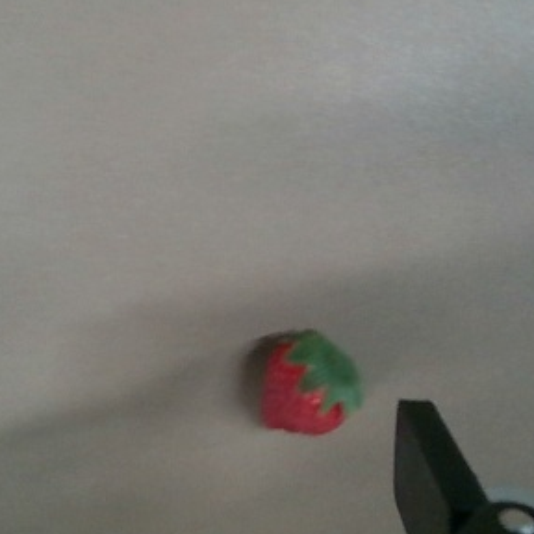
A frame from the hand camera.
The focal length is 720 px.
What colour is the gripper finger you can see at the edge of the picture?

The gripper finger is black.

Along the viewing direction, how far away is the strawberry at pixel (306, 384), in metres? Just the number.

0.22

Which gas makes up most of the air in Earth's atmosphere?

Nitrogen makes up most of Earth's atmosphere, at about 78 percent.

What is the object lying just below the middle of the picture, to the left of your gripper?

It is a strawberry, possibly a toy one, with a leafy top.

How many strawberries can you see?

Just one.

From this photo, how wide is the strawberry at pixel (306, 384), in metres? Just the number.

0.03

